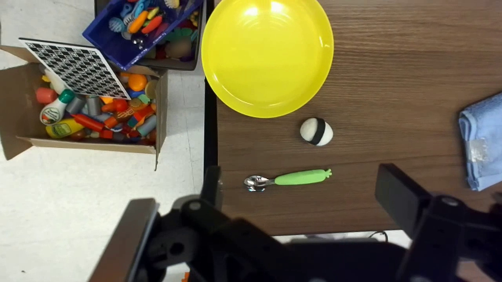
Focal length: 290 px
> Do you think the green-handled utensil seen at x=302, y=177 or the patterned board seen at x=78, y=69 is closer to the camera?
green-handled utensil
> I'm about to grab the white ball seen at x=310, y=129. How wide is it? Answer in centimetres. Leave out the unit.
5.0
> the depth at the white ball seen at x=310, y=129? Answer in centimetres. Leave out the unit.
42.3
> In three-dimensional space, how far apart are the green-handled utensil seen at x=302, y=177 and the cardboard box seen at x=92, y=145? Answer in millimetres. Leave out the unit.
777
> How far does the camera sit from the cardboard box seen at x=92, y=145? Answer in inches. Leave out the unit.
37.7
